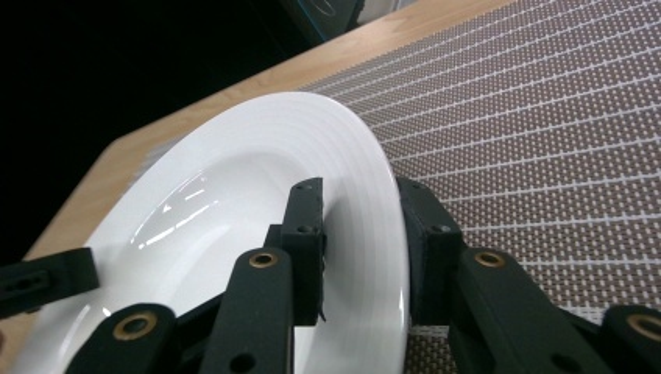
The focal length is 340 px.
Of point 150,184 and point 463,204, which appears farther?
point 150,184

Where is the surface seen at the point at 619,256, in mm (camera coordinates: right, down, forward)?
(78, 19, 90)

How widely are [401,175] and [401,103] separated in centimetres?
4.8

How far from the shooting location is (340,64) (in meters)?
0.237

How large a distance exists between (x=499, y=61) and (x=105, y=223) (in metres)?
0.233

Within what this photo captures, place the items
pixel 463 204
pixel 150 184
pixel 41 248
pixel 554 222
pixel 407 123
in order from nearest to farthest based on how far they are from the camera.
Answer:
pixel 554 222 → pixel 463 204 → pixel 407 123 → pixel 150 184 → pixel 41 248

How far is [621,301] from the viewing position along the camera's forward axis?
0.085 m

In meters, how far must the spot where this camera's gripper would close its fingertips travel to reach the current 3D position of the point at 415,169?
0.047

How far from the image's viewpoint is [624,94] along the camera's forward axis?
4.49 inches

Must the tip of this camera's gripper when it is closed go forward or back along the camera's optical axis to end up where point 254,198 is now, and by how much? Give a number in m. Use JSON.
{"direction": "forward", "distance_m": 0.060}

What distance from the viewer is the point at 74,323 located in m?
0.176

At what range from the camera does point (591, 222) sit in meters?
0.098

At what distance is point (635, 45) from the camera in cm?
12.2

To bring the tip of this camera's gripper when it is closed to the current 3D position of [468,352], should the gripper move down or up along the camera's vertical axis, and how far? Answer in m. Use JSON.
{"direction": "down", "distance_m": 0.024}

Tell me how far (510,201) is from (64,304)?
0.222 m

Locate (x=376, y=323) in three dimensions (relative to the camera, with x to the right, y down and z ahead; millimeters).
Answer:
(9, 28, 68)

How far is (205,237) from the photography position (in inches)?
7.38

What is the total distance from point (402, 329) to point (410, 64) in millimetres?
163

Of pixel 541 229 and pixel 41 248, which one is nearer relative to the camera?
pixel 541 229

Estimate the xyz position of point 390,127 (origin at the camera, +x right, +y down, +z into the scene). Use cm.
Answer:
(3.1, -3.0, 17.1)

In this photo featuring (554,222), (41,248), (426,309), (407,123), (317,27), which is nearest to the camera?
(426,309)

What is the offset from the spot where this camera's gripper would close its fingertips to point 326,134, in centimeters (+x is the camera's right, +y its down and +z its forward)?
(-1.0, -2.4, 0.5)

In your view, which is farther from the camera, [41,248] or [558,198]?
[41,248]

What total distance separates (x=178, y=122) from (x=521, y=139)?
1.132ft

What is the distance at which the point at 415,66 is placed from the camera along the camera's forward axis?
0.616ft

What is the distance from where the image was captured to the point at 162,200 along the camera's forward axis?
0.641 ft

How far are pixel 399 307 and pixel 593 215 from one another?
73 millimetres
